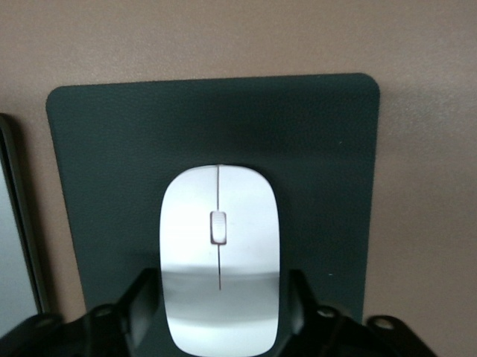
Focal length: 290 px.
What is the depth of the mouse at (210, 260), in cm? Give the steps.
Real size ≈ 5.7 cm
Opposite edges: (160, 260), (279, 260)
Size in the image = 279 - 160 = 119 px
Distance from the camera = focal length · real size / size in the image = 290 · 5.7 / 119 = 13.9 cm
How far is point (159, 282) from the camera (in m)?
0.160
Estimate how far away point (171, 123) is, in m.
0.142
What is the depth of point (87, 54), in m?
0.134
